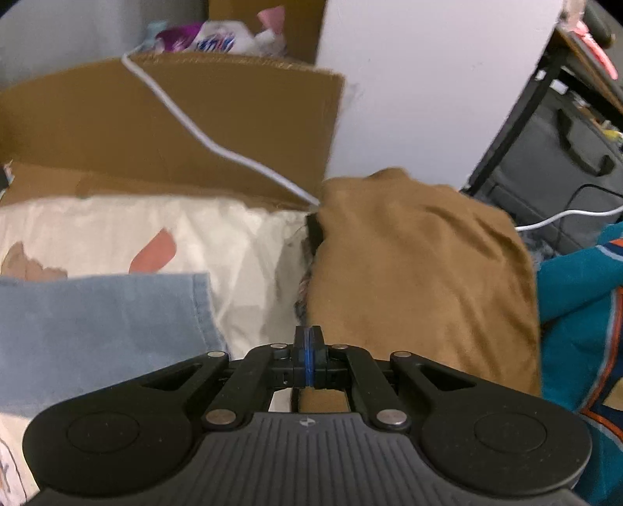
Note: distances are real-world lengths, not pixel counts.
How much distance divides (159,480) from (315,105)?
0.307 meters

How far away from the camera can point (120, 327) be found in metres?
0.254

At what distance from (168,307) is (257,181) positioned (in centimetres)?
19.7

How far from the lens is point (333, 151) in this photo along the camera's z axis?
1.102 feet

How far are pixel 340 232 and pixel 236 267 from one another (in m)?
0.141

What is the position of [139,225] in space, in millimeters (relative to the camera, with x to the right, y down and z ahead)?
(-227, -39, 335)

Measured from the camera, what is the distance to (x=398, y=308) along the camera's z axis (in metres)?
0.192

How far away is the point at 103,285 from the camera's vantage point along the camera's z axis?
279 millimetres

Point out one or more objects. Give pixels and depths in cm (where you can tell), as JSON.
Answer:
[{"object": "brown folded garment", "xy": [421, 281]}, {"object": "white cable", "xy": [218, 148]}, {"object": "patterned sheet", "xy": [117, 222], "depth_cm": 33.9}]

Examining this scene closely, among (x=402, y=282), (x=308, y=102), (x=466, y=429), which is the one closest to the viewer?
(x=466, y=429)

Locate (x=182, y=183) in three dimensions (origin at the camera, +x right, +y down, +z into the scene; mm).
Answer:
(-187, -103, 383)

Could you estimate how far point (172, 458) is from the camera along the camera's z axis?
36 millimetres

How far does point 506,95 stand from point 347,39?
19.2 cm

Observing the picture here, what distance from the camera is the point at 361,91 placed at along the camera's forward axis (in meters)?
0.270

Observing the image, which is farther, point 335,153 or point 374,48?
point 335,153

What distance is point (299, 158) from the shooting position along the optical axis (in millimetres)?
334

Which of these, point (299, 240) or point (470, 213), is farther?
point (299, 240)

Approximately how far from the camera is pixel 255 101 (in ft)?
0.897
